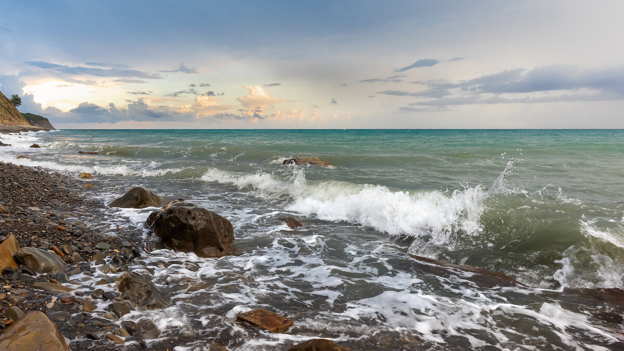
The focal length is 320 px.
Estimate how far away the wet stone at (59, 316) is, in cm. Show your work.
Opposite edges: (48, 316), (71, 316)
Physical size ≈ 23.2 cm
Apparent size = 71 − 48 = 23 px
Distance = focal length × physical size ÷ apparent size = 320 × 23.2 ÷ 23 = 322.8 cm
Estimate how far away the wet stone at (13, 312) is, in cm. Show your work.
Opposite edges: (7, 308), (20, 318)
Physical size ≈ 16.2 cm
Apparent size = √((20 − 7)² + (318 − 308)²) = 16 px
Distance = focal length × physical size ÷ apparent size = 320 × 16.2 ÷ 16 = 324.0 cm
